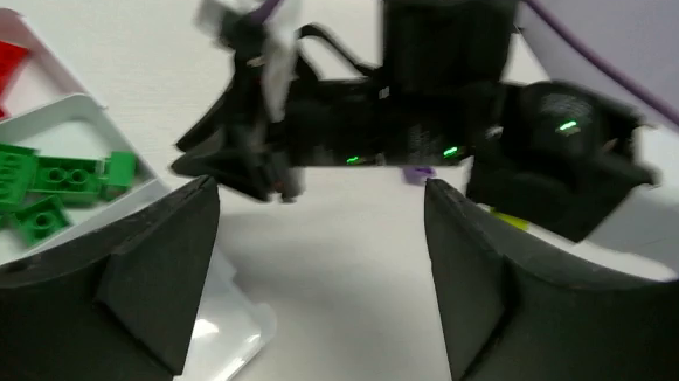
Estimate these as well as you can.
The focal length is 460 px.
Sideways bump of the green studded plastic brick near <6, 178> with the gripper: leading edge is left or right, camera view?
left
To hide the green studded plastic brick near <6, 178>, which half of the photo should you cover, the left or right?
left
